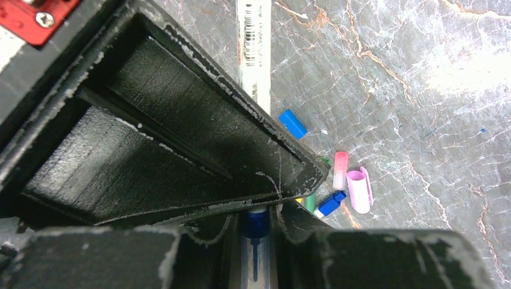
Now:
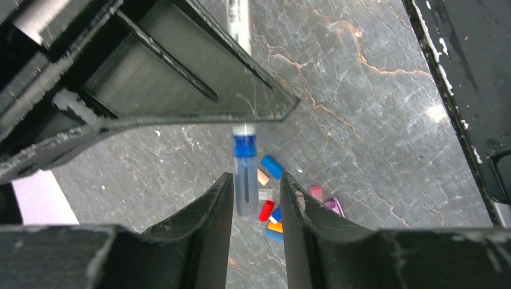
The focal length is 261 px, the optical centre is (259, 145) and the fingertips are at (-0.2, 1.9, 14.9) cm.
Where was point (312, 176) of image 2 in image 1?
[339, 139]
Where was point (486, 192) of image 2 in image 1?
out of view
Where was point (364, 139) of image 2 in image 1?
[415, 102]
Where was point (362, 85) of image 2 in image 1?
[431, 30]
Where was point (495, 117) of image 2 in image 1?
out of view
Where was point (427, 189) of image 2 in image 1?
[478, 169]
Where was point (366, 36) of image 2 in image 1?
out of view
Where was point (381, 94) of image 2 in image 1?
[455, 44]
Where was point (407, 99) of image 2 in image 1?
[488, 54]
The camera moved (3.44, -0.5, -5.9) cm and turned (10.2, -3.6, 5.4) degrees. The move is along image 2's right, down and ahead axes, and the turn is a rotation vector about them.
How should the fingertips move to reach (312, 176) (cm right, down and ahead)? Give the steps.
Same point in image 1: (339, 139)
Lens distortion: small
Without the rotation = (339, 139) rotated by (-10.2, 3.6, -5.4) degrees = (359, 178)
Parallax in x = 359 - 312 = 47 px
Pixels from centre = 359 - 259 = 100 px
Depth = (focal length · move right - pixels from centre · move ahead) / parallax = (261 · 3.44 - 100 · (-5.9)) / 47 = (897.84 - (-590)) / 47 = 1487.84 / 47 = 31.7 cm
Right of the camera = (x - centre x) · depth / focal length = (312 - 259) · 31.7 / 261 = 6.4 cm
Down from the camera = (y - centre y) · depth / focal length = (176 - 145) · 31.7 / 261 = 3.8 cm
Offset = (right, down, depth) - fingertips = (6.4, 3.8, 31.7) - (-0.2, 1.9, 14.9) = (6.6, 1.9, 16.8) cm
Is that point where the fingertips would close? no
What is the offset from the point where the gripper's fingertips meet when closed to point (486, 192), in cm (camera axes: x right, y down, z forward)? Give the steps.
Same point in image 1: out of view, so can't triangulate
Depth ≈ 24.4 cm
Right of the camera ≈ 21.5 cm
Down from the camera ≈ 4.5 cm
Offset = (right, down, depth) - fingertips = (21.5, 4.5, 24.4) - (-0.2, 1.9, 14.9) = (21.7, 2.6, 9.5) cm
Is that point where the fingertips would close? no
